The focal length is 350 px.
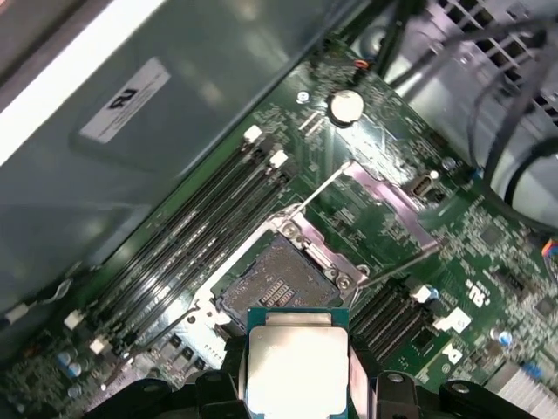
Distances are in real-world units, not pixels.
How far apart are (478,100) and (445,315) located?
0.144 meters

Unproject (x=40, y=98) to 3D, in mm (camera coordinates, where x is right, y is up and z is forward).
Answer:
(-43, 21, 63)

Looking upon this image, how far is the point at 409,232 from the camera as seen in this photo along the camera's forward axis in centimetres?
21.6

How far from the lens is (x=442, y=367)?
217 mm

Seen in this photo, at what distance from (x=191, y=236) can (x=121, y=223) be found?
0.040 m

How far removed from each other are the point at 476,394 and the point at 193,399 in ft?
0.274

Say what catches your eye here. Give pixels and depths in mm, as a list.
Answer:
- cpu [296, 372]: 149 mm
- bare socket [275, 286]: 213 mm

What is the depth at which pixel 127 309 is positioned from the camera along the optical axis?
0.210 meters

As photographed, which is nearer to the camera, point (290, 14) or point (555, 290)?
point (290, 14)

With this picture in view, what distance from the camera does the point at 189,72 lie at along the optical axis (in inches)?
4.70

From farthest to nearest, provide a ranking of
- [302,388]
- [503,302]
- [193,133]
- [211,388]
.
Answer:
[503,302], [193,133], [302,388], [211,388]

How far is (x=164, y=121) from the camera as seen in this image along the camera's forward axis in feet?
0.438

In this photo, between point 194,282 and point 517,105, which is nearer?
point 517,105

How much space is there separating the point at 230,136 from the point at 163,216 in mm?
64

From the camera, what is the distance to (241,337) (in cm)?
15.0

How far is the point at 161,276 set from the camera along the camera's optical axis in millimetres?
211

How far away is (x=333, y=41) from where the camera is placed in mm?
211

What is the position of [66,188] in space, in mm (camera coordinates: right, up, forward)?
(-70, 8, 114)
